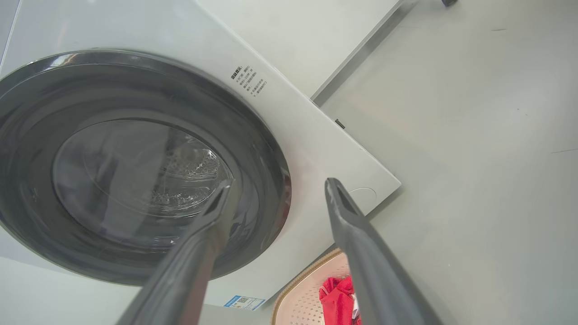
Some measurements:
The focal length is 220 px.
Between the spot at (163, 247) and the spot at (74, 49), the one more in the foreground is the spot at (74, 49).
The distance from the spot at (436, 23) to the spot at (168, 37) is 856 millimeters.
The camera is separated from the spot at (168, 37) by 274 millimeters.
